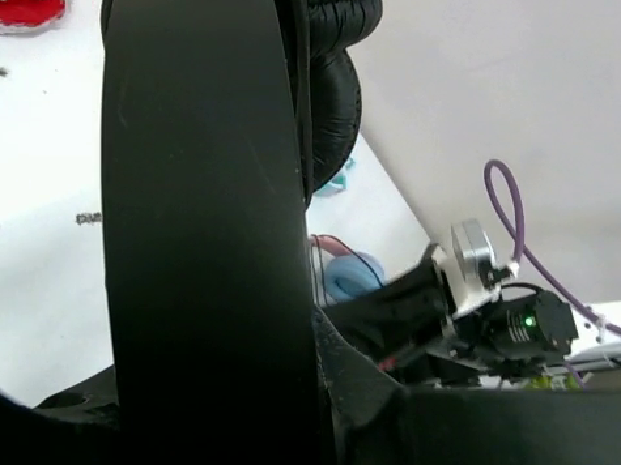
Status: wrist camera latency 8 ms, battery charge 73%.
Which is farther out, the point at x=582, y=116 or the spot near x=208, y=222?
the point at x=582, y=116

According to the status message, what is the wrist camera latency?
8 ms

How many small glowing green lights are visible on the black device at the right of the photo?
There is one small glowing green light.

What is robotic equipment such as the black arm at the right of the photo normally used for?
It is normally used for gripping and moving objects.

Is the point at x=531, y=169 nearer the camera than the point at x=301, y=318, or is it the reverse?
the point at x=301, y=318

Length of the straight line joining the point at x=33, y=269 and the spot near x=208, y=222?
46.3 cm

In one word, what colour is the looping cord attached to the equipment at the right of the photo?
Purple

